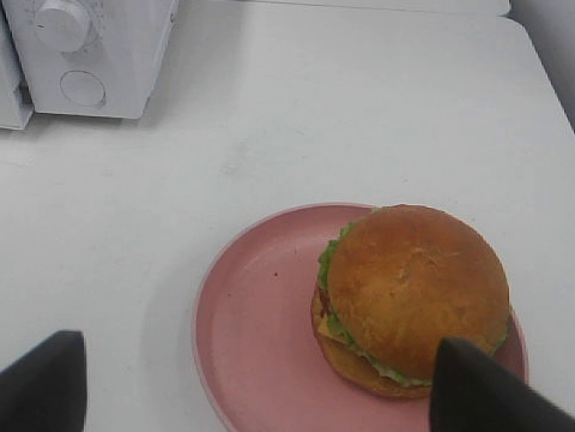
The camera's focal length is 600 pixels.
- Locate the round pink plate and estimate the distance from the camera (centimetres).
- (x=253, y=363), 37.8cm
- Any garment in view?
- No
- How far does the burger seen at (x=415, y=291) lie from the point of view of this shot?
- Roughly 31.4cm
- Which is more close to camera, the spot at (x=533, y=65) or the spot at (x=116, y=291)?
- The spot at (x=116, y=291)
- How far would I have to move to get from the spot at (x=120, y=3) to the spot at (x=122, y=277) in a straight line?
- Roughly 20.0cm
